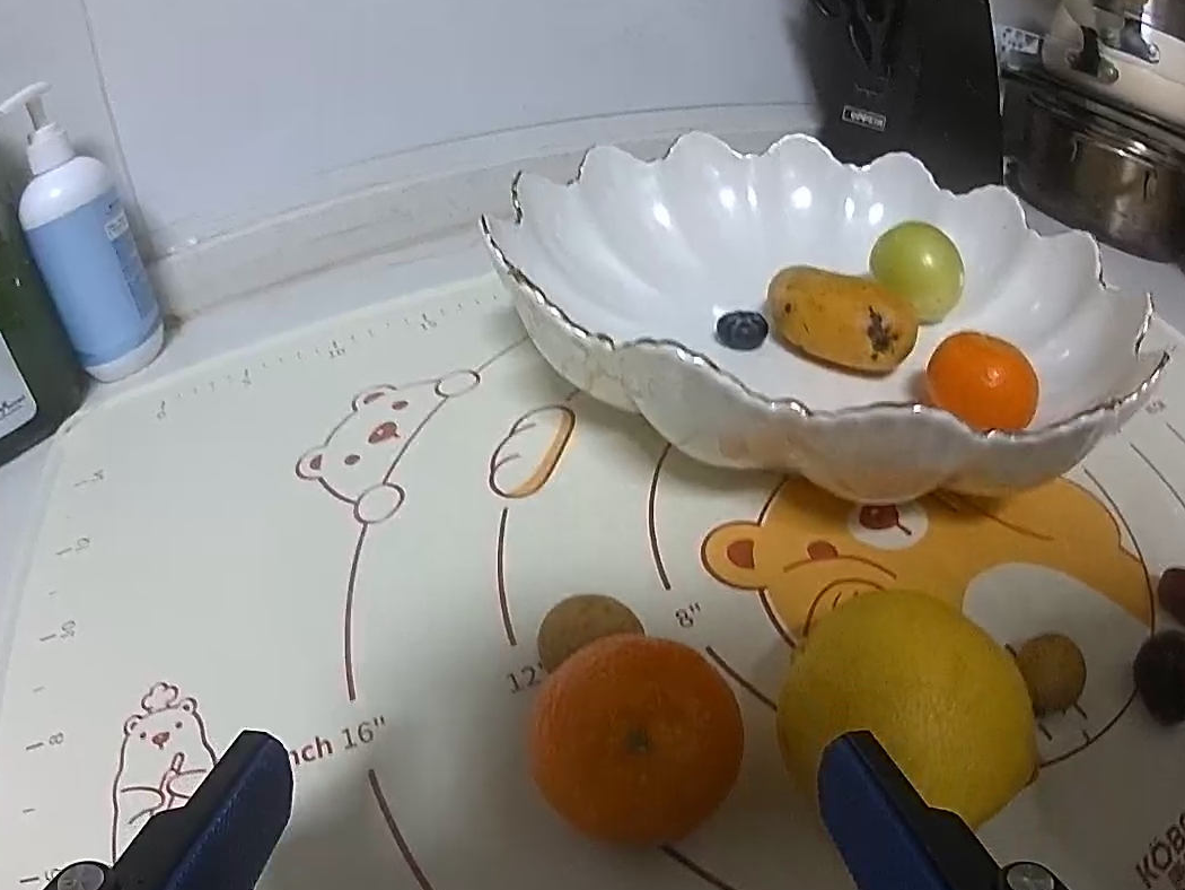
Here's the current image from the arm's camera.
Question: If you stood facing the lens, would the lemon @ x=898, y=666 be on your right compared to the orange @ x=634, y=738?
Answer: no

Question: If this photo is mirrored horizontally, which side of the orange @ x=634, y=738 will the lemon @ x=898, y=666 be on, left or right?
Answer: left

